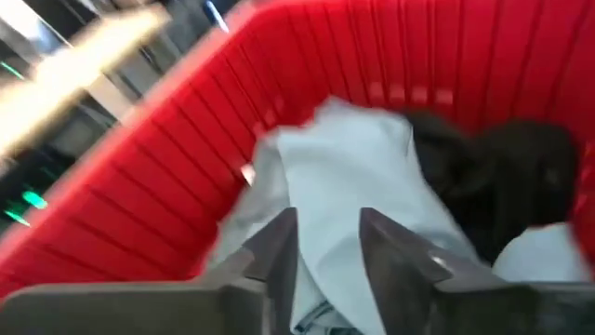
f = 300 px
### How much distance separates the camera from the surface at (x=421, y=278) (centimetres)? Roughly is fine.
6

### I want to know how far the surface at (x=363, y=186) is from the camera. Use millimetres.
246

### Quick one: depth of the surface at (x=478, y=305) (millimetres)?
45

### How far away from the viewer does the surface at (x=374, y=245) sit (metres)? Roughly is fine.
0.09

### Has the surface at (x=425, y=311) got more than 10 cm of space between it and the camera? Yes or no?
No

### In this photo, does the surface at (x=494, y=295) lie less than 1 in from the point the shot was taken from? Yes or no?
No

